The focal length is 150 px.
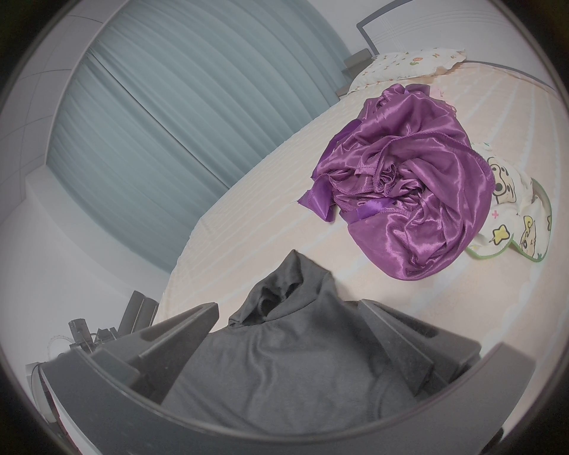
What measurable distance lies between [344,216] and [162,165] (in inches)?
65.80

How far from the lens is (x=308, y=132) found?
0.731 metres

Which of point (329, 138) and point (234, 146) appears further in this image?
point (234, 146)

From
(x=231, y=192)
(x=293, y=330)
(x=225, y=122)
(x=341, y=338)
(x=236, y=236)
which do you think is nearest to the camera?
(x=341, y=338)

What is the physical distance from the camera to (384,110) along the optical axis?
14.3 cm

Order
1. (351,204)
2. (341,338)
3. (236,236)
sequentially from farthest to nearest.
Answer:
(236,236) > (351,204) > (341,338)

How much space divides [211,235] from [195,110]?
113.6 cm

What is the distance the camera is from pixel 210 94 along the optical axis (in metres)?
0.922

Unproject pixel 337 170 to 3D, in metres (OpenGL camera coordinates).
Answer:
(0.082, 0.088, -0.218)

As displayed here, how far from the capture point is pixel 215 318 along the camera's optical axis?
0.083m

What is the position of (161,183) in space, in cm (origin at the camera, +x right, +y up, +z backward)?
(-123.2, 44.9, -125.9)

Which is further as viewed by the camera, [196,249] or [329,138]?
[196,249]

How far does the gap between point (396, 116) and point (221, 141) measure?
54.31 inches

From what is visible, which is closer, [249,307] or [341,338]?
[341,338]

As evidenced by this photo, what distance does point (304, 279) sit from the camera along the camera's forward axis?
0.200 meters

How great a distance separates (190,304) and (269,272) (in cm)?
31.5

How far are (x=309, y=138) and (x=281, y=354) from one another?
0.760 meters

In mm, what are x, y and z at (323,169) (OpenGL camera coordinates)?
(67, 99, -246)

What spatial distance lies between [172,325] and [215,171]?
1.499 meters

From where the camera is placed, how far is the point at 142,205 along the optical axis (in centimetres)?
132.9

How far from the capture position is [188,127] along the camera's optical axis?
1033mm

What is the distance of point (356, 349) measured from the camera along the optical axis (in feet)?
0.368

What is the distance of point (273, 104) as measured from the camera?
3.474 ft
